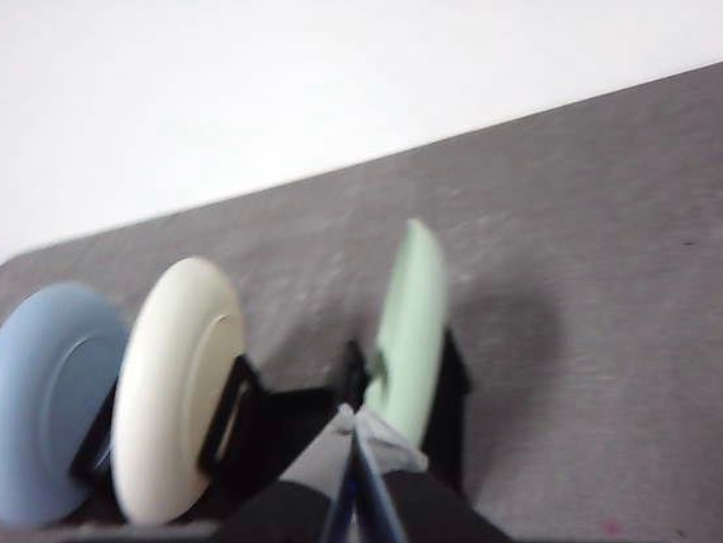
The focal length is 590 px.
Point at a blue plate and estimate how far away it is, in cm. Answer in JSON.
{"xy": [46, 398], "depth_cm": 44.4}
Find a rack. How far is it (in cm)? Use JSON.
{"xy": [306, 420], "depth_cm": 51.0}
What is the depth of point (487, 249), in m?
0.581
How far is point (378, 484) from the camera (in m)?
0.097
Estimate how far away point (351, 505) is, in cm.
12.1
